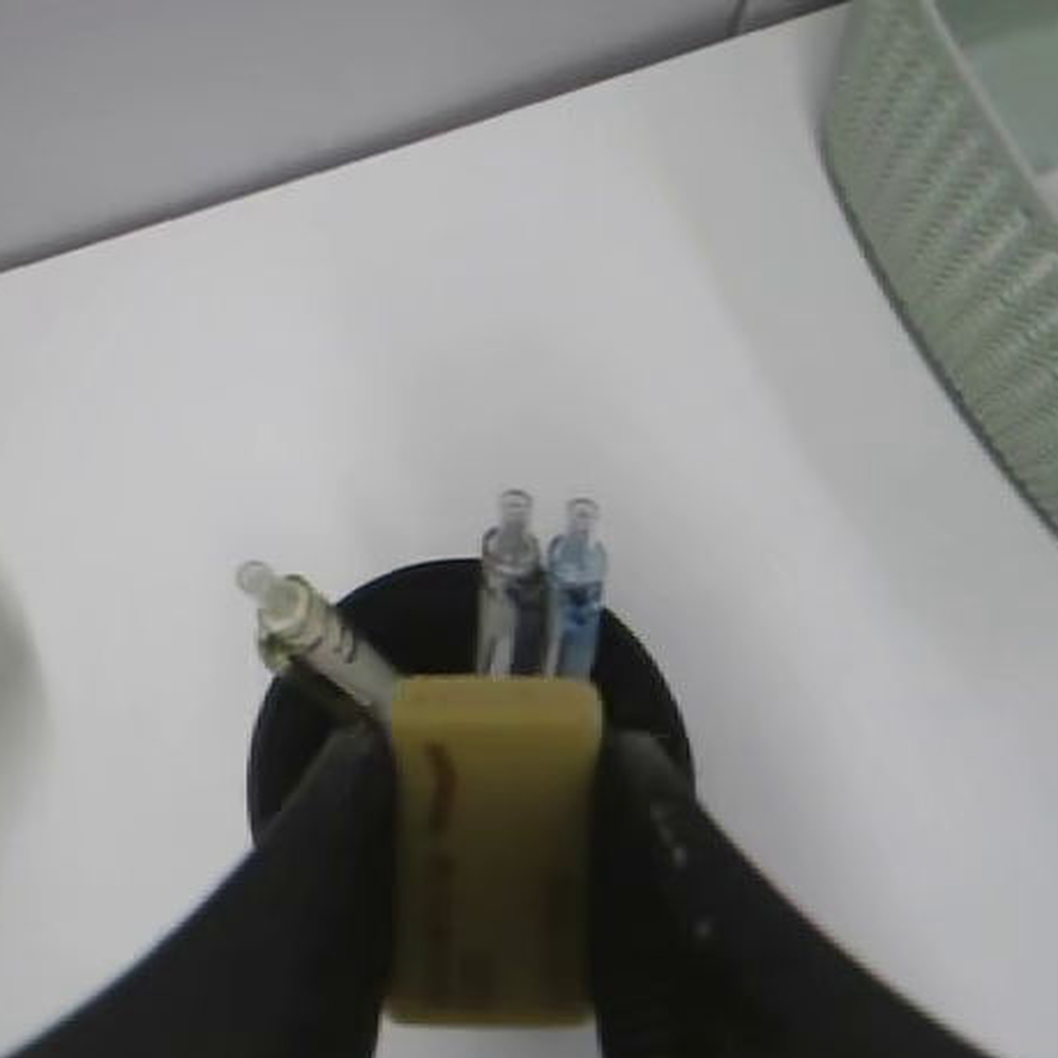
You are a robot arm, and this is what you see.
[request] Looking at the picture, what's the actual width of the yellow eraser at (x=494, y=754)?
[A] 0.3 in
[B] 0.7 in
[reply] B
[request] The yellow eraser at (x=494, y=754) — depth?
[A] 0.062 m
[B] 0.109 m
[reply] B
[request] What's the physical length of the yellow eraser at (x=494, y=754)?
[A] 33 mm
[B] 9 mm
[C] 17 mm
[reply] A
